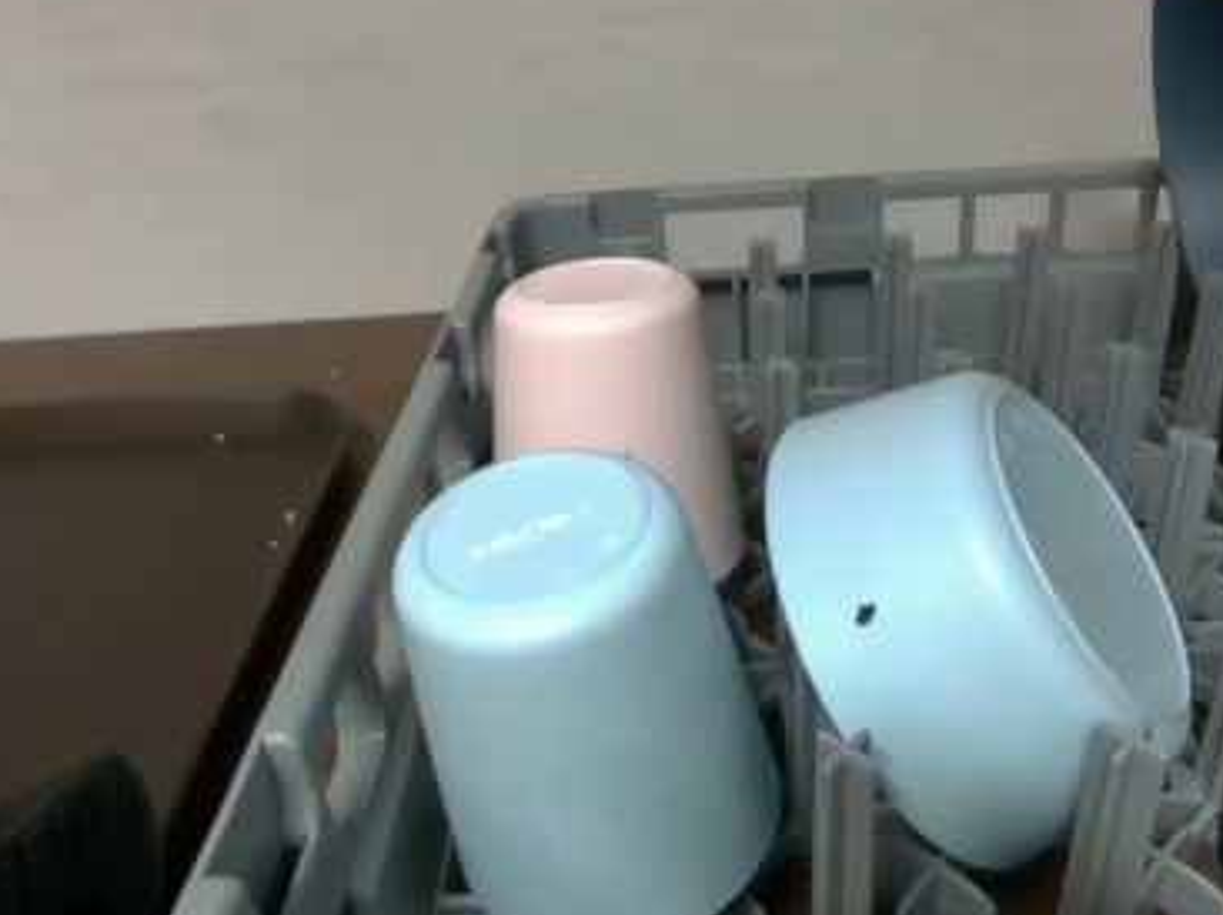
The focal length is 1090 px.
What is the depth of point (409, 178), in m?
0.583
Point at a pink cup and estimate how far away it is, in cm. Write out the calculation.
Pixel: (599, 342)
Edge pixels: (494, 442), (719, 408)
Size in pixels = sqrt((719 - 494)^2 + (442 - 408)^2) = 228 px
Real size: about 6.2 cm
Distance = focal length * real size / size in pixels = 1090 * 6.2 / 228 = 29.6 cm
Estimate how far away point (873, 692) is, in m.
0.217
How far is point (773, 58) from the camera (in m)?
0.552
